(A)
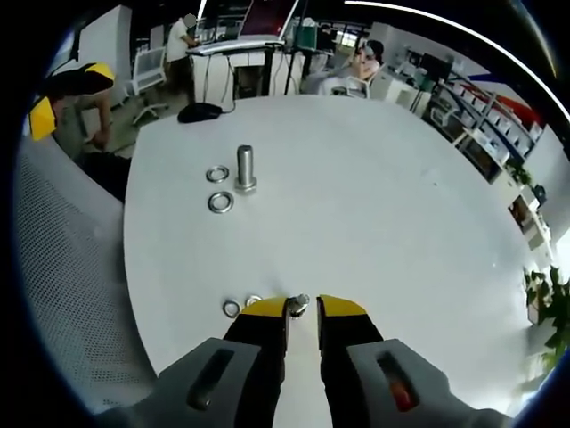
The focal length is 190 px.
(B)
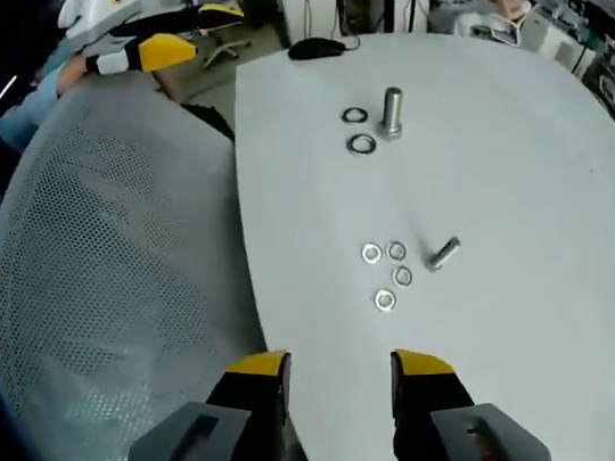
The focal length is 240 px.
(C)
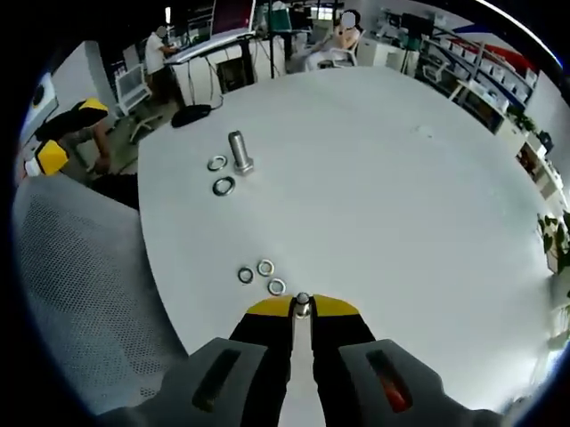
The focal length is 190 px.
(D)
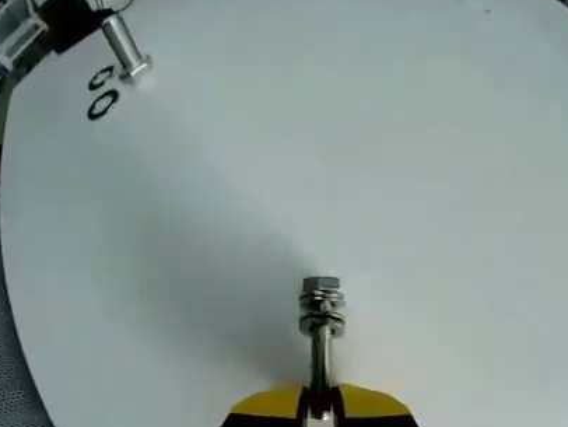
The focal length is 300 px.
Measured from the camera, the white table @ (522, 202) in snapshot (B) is twenty centimetres away.
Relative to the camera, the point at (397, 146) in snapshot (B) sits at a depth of twenty-six centimetres.
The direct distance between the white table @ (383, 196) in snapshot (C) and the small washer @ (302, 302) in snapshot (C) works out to nineteen centimetres.
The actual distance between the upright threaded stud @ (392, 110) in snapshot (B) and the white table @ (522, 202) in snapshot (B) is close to nineteen centimetres.
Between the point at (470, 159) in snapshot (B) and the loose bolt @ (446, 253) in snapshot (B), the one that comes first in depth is the loose bolt @ (446, 253) in snapshot (B).
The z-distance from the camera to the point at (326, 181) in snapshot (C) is twenty-six centimetres.
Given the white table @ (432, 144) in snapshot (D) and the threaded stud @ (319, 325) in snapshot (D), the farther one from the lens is the white table.
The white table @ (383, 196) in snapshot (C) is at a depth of twenty-five centimetres.
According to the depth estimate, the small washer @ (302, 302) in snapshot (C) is twelve centimetres from the camera.
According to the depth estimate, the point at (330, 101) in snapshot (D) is eighteen centimetres from the camera.
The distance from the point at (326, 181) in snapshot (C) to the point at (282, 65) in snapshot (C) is two hundred fifteen centimetres.
